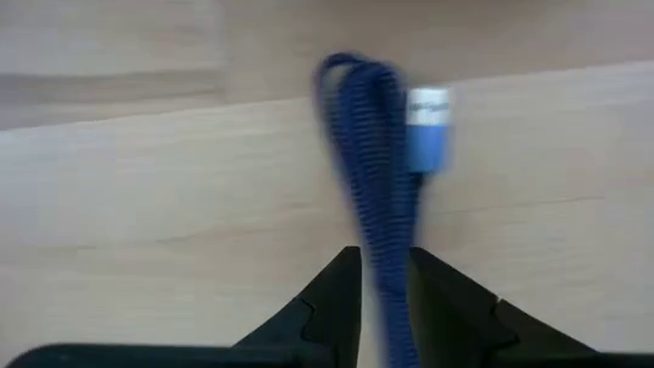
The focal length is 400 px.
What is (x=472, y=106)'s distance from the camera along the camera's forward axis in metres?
0.137

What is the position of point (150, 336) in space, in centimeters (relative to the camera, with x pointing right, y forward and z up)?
(-6.7, 15.0, -5.8)

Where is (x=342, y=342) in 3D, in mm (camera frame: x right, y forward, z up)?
(3, 62, -25)

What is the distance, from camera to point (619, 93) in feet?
0.446

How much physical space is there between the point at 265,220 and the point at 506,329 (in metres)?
0.097

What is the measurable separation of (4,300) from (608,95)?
23.2 cm

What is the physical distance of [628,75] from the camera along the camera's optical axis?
0.443 feet

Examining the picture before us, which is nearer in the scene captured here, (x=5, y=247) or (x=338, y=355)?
(x=338, y=355)

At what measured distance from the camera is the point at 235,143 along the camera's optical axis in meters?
0.140

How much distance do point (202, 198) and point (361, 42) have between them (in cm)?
7.8

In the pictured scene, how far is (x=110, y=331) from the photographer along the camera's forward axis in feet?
0.491

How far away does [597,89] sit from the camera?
0.136m

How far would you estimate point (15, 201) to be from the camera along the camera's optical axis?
143 millimetres

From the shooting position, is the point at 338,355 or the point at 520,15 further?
the point at 520,15

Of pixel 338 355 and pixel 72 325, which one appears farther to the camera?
pixel 72 325

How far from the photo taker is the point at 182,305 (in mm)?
148

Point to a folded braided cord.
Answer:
(375, 180)
